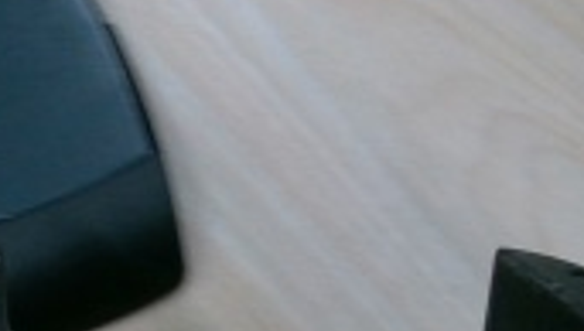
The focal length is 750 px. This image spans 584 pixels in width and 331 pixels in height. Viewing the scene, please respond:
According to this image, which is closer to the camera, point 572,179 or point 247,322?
point 247,322

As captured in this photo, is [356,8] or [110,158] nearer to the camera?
[110,158]

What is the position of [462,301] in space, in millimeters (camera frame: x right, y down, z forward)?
(36, 30, 165)

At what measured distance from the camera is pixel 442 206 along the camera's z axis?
172 mm

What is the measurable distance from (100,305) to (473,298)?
80 millimetres

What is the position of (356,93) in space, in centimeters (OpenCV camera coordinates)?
(1.4, -1.6, 17.9)

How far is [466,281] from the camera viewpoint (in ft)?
0.548

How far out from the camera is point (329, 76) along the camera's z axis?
0.179 meters

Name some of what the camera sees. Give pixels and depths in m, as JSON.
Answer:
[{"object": "stapler", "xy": [25, 127], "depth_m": 0.147}]

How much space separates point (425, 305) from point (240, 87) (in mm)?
64

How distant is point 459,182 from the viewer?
175 mm

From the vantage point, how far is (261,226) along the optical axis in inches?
6.46

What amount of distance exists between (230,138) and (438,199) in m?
0.049

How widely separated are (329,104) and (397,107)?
0.052 ft

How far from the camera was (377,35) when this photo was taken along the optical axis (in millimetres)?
185

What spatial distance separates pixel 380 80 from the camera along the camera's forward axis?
181 mm

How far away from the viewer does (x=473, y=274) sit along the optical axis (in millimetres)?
168
